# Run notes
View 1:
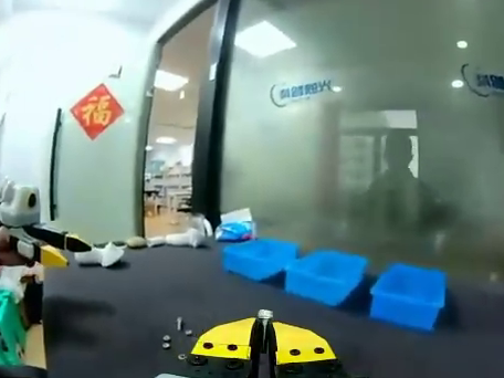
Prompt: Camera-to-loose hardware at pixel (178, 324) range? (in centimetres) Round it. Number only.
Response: 27

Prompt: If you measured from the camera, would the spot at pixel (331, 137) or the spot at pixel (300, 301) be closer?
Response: spot at pixel (300, 301)

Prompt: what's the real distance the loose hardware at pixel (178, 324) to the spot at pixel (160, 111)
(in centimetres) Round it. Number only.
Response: 171

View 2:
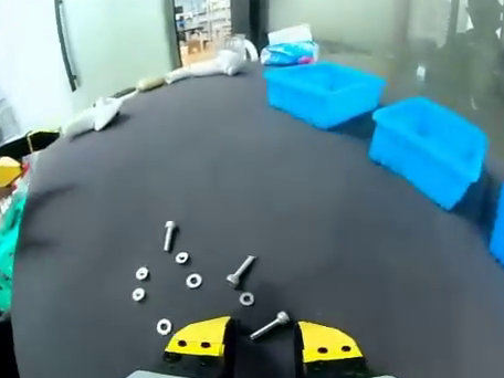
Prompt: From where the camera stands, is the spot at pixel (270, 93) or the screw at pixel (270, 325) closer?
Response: screw at pixel (270, 325)

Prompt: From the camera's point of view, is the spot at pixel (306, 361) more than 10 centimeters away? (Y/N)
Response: N

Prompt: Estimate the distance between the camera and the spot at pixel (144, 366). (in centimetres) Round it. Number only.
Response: 10

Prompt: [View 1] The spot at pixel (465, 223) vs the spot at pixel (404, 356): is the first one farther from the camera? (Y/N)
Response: Y

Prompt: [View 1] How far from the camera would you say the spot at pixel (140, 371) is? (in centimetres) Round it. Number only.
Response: 17

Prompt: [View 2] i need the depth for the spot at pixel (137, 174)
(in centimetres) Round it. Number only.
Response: 23

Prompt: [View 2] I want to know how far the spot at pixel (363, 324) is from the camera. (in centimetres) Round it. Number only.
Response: 11

